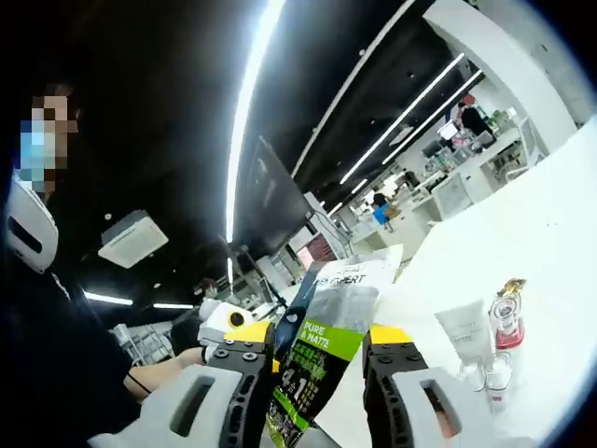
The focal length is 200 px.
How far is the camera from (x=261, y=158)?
0.717 metres

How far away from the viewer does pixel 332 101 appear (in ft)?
8.389

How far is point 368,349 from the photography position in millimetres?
79

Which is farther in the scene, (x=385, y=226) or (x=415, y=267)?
(x=385, y=226)

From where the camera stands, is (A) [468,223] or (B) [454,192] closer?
(A) [468,223]

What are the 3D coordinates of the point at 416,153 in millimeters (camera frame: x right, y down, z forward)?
(3226, -2416, 5026)

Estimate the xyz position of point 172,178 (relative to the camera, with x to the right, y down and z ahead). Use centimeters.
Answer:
(-182.2, -71.4, 205.5)

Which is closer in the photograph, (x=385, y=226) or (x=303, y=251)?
(x=303, y=251)

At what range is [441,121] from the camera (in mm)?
4370

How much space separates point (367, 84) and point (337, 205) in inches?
136.97

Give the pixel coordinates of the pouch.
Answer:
[323, 346]

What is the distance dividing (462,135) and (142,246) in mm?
6602

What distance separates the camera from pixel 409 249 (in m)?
2.766

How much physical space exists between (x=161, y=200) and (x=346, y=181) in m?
4.687

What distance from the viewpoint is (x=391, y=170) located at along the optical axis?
537.7cm

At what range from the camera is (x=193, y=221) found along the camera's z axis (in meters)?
3.141

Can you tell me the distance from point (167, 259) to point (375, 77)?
531.4 centimetres

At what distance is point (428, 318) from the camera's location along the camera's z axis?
421mm
